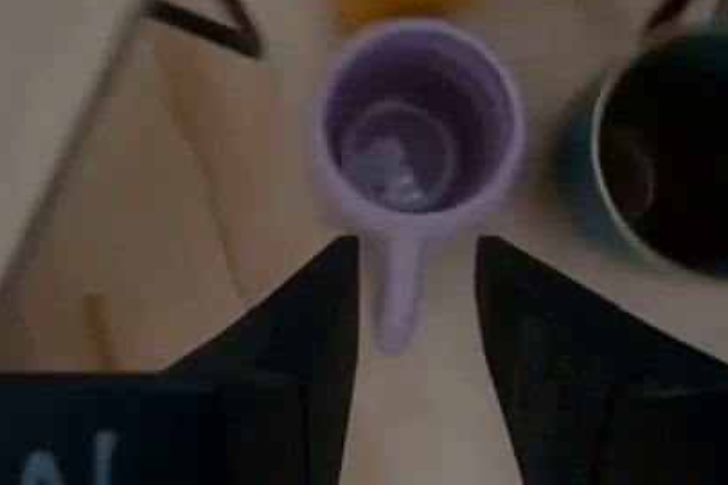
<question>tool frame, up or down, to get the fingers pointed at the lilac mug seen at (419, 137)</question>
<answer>The gripper should go down.</answer>
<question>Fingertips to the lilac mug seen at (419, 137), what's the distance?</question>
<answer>That's about 19.1 cm.</answer>
